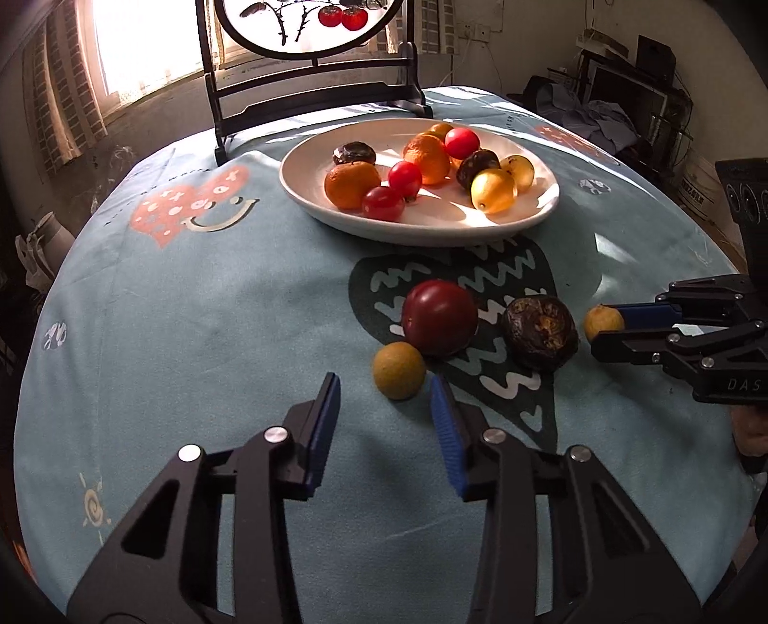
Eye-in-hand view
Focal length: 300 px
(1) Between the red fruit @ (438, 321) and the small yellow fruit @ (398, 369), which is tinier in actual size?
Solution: small yellow fruit
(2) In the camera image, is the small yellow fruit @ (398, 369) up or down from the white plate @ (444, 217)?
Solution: down
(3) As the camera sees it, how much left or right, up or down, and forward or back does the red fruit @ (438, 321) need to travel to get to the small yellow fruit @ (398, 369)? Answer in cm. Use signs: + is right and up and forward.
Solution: (-1.8, -2.1, -0.4)
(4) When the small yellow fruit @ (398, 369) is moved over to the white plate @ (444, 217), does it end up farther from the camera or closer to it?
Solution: farther
